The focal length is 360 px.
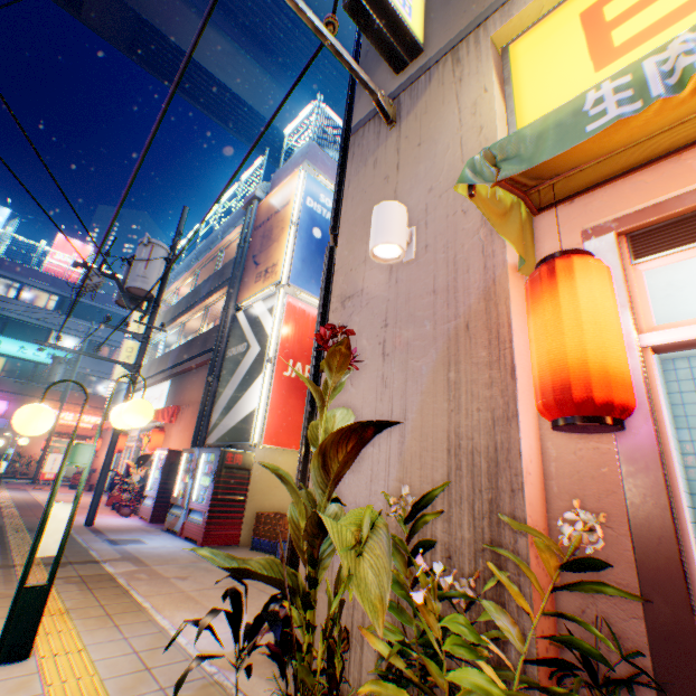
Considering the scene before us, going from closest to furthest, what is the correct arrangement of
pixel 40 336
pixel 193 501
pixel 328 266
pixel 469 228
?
pixel 469 228
pixel 328 266
pixel 193 501
pixel 40 336

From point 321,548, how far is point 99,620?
10.5ft

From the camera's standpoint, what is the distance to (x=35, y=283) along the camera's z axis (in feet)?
95.7

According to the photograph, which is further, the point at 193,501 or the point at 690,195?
the point at 193,501

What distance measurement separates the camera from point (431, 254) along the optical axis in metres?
2.91

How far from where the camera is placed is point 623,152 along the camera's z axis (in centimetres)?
217

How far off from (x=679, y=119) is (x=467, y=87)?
2021mm

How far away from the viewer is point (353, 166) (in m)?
4.30

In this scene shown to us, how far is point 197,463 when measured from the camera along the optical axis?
9061 millimetres

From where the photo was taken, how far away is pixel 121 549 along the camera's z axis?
6695 mm

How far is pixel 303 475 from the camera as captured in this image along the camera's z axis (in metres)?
3.74

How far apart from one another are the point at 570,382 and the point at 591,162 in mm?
1458

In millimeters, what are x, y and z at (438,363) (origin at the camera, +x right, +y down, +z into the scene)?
(637, 109, 2530)

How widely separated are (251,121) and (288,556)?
30681 mm

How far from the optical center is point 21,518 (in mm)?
8824

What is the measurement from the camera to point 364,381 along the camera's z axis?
301 cm

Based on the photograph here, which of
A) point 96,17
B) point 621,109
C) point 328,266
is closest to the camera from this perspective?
point 621,109

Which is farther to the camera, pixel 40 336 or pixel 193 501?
pixel 40 336

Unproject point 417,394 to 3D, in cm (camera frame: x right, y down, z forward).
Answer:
(50, 34, 257)

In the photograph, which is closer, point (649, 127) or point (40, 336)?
point (649, 127)

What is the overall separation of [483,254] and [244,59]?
2569 centimetres

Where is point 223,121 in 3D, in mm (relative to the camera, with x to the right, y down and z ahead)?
(-9316, -16905, 26897)

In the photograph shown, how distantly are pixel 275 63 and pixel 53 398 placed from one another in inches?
1163
